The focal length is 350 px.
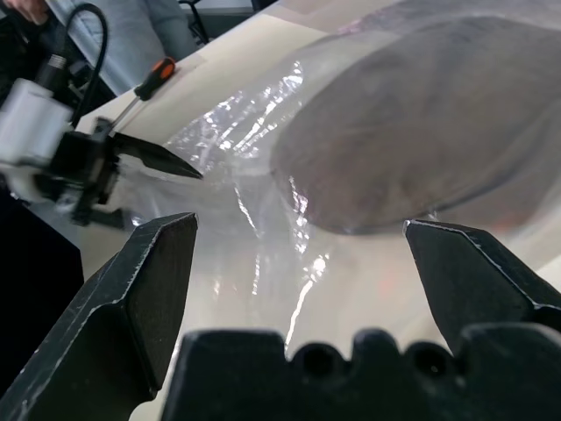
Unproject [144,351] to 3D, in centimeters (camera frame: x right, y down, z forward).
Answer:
(-2.4, 2.6, 6.3)

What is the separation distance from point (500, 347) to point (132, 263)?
63 mm

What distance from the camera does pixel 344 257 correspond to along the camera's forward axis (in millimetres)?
214

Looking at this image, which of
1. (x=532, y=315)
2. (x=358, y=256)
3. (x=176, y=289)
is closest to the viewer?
(x=532, y=315)

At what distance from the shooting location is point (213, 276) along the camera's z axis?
24.0 cm

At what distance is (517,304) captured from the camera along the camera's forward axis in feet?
0.197

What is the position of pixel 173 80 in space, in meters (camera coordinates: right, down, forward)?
(-0.167, -0.213, 0.563)

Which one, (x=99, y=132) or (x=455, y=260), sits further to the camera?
(x=99, y=132)

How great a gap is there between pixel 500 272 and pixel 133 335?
6.8 centimetres

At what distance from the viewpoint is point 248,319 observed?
8.21 inches

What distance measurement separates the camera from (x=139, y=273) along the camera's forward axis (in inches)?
2.50

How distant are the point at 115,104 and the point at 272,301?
1.679 feet

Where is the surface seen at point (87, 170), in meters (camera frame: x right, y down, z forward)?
(-0.131, -0.028, 0.239)

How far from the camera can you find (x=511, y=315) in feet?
0.202

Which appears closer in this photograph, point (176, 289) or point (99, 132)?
point (176, 289)

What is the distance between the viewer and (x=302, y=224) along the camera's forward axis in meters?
0.240

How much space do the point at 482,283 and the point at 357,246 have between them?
0.147 m

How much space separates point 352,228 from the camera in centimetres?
22.4

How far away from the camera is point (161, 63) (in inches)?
22.05

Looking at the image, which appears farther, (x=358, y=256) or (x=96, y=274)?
(x=358, y=256)

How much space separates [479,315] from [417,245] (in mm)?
30

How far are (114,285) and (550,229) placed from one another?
0.685 feet

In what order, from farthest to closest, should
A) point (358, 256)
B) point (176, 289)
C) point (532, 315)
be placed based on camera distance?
point (358, 256) → point (176, 289) → point (532, 315)
